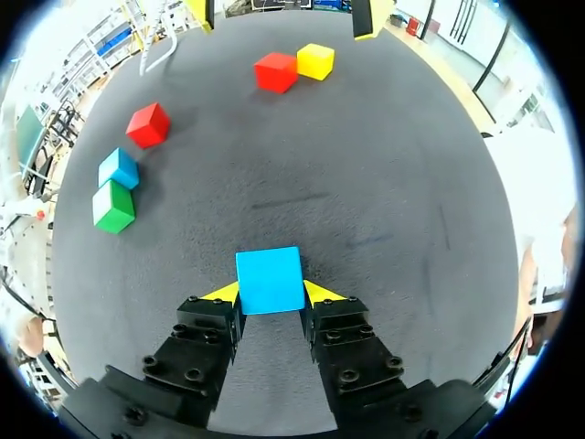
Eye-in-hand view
Q: Told to pick the object farther left in the photo, which should the robot choose: the yellow cube @ (315, 58) or the green cube @ (121, 214)?
A: the green cube
Q: To look directly at the green cube @ (121, 214), should a person facing the camera head-on turn right or left?
A: right
